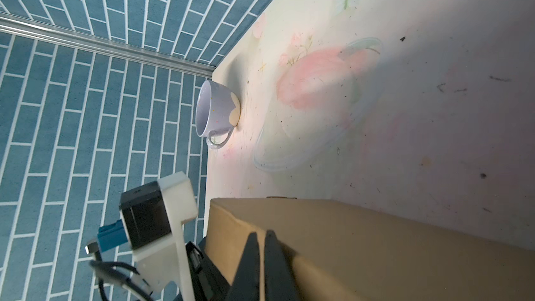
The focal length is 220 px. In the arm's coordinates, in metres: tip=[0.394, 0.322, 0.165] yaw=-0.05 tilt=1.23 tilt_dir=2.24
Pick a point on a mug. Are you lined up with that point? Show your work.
Mug: at (219, 106)
Spot straight below the gripper: (432, 222)
Offset right in the image: about -0.310 m
Offset up in the image: about 0.181 m
Image right, in the arm's axes = (cos(yaw), sin(yaw)) = (cos(-0.05), sin(-0.05)) = (0.999, -0.050)
Image up, in the arm's axes = (-sin(yaw), cos(yaw)) = (0.050, 0.999)
Move = offset right * image right + offset up * image up = -0.310 * (0.999, -0.050) + 0.181 * (0.050, 0.999) = (-0.301, 0.196) m
New position = tip + move = (0.394, 0.322) + (-0.301, 0.196) = (0.093, 0.518) m
Length of the move = sqrt((-0.301)^2 + 0.196^2) = 0.359 m
Lined up (within 0.02 m)? 0.359 >= 0.02, so no
